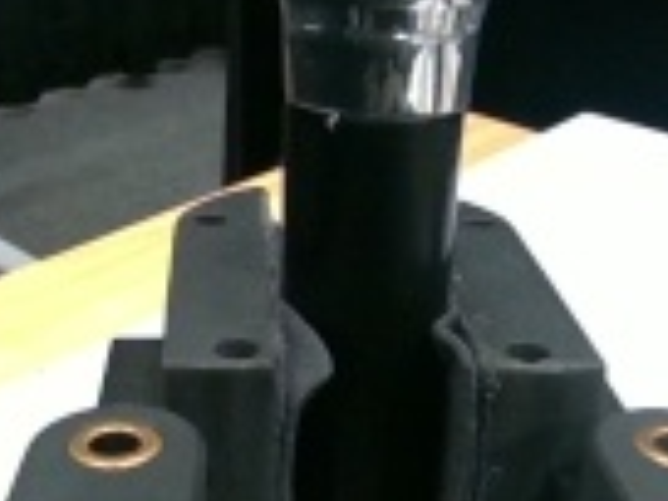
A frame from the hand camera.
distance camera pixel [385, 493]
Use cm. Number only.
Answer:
9.6
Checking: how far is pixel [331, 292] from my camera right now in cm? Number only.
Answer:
9.3
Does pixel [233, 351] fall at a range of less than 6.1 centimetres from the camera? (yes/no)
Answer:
no
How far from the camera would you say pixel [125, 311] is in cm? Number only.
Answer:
43.8
